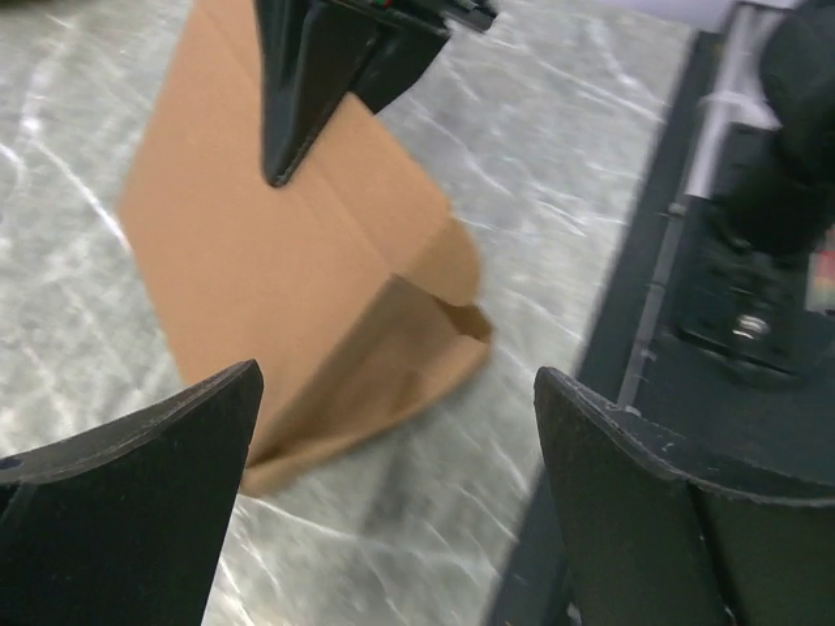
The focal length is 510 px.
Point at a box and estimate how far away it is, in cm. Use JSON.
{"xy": [334, 277], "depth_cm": 18.2}
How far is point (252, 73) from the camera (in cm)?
20.9
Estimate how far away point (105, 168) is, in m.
0.36
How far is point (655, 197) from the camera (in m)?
0.35
